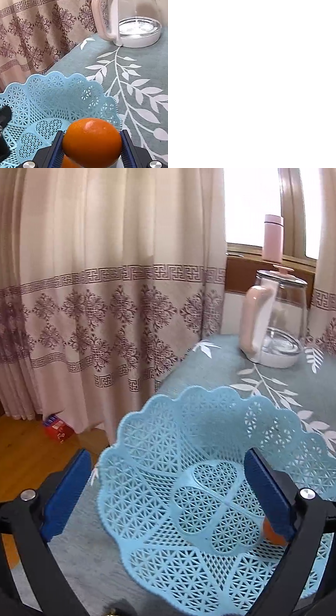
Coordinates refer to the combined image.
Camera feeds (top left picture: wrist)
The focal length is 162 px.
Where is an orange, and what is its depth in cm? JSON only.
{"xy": [92, 143], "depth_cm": 9.5}
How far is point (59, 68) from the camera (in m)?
0.373
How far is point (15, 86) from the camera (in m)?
0.262
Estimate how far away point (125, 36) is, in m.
0.403
